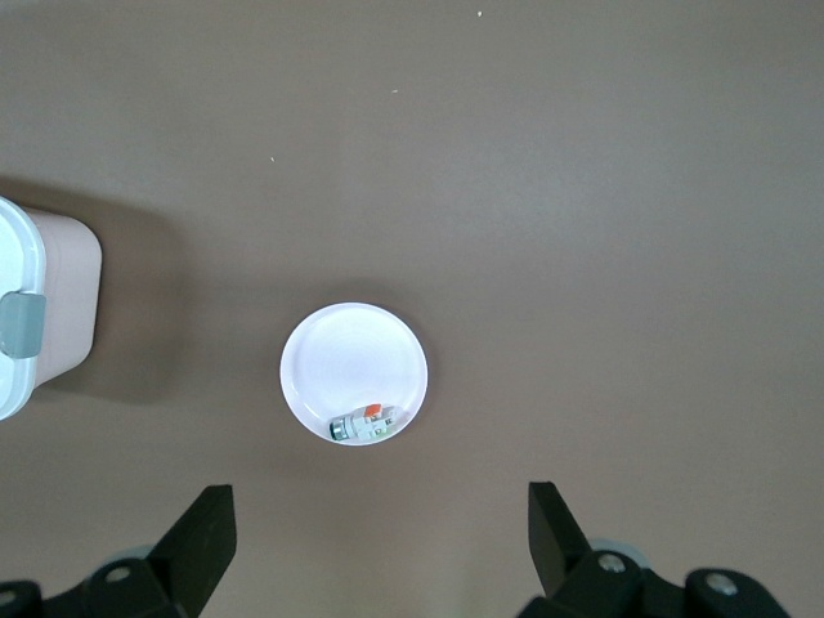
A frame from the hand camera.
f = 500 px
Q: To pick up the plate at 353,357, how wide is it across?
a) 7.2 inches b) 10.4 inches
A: a
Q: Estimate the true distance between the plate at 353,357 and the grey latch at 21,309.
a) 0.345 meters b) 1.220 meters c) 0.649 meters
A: a
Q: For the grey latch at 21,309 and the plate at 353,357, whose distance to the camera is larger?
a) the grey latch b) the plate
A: b
